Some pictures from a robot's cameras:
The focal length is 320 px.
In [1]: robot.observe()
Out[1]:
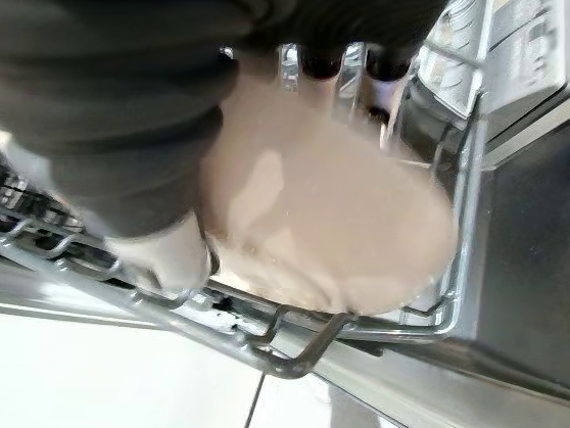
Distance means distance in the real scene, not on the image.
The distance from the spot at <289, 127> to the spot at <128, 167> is 4.6 centimeters.
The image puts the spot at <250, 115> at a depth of 8.8 centimeters.
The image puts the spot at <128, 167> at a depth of 6.4 centimeters.
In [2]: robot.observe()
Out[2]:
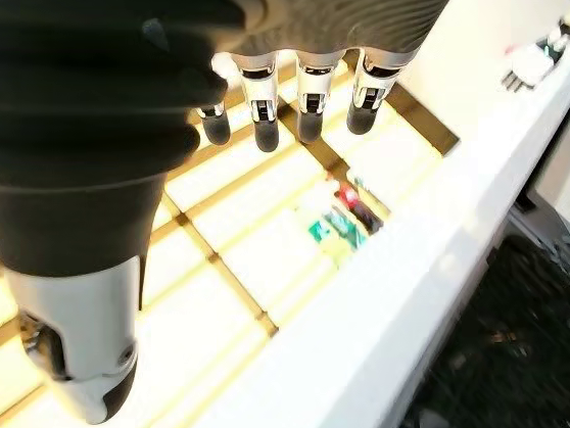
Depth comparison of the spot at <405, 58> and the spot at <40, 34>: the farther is the spot at <405, 58>.
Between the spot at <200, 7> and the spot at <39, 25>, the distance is 4.4 centimeters.
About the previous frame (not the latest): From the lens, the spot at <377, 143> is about 10.0 centimeters away.
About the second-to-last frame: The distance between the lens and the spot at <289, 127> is 9.2 centimeters.
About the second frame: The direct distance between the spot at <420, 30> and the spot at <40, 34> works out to 10.7 centimeters.
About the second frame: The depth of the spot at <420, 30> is 9.9 centimeters.
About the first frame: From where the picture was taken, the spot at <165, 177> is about 7.0 centimeters away.
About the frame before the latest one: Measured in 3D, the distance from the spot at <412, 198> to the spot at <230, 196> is 6.0 centimeters.
